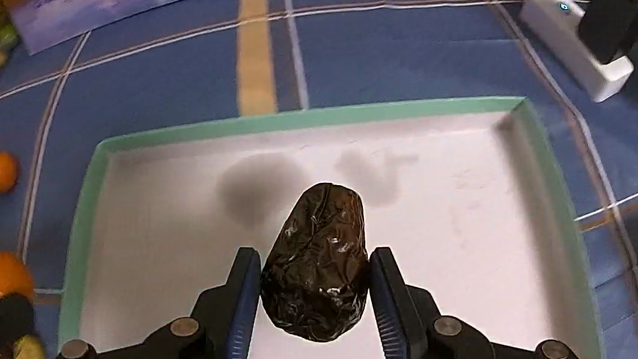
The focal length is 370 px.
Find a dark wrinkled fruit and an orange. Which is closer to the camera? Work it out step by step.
Dark wrinkled fruit: at (313, 285), depth ≈ 10.3 cm
Orange: at (0, 177), depth ≈ 24.0 cm
Comparison: 10.3 < 24.0
Closer to the camera: dark wrinkled fruit
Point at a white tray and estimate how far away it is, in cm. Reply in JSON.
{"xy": [461, 185], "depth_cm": 21.4}
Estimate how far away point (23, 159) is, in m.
0.27
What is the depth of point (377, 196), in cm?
21.7
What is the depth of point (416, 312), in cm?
8.1
